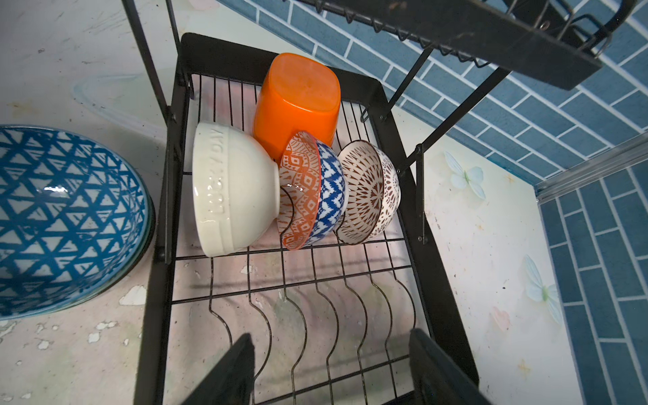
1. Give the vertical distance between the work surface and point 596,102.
Measured up from the work surface, point 596,102 is at 6.6 inches.
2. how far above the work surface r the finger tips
The tool tip's height over the work surface is 6.8 inches.
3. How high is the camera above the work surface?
The camera is 10.8 inches above the work surface.
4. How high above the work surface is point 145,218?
Point 145,218 is 3.1 inches above the work surface.
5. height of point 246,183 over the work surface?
Point 246,183 is 4.4 inches above the work surface.
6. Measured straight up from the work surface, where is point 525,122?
Relative to the work surface, the height of point 525,122 is 3.3 inches.
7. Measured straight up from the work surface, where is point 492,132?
Point 492,132 is 1.4 inches above the work surface.
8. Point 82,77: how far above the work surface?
Measured up from the work surface, point 82,77 is at 0.0 inches.
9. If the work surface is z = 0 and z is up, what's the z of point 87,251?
Relative to the work surface, the height of point 87,251 is 1.5 inches.
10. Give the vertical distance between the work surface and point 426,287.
Measured up from the work surface, point 426,287 is at 1.4 inches.
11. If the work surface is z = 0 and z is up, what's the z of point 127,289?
Point 127,289 is 0.0 inches above the work surface.
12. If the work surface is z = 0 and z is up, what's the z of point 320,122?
Measured up from the work surface, point 320,122 is at 3.6 inches.
